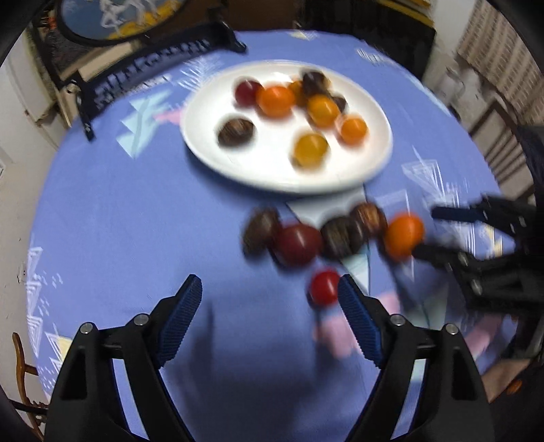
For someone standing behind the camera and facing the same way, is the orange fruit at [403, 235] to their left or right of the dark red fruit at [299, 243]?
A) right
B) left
A)
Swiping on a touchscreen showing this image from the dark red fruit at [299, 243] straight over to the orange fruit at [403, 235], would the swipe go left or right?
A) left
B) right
B)
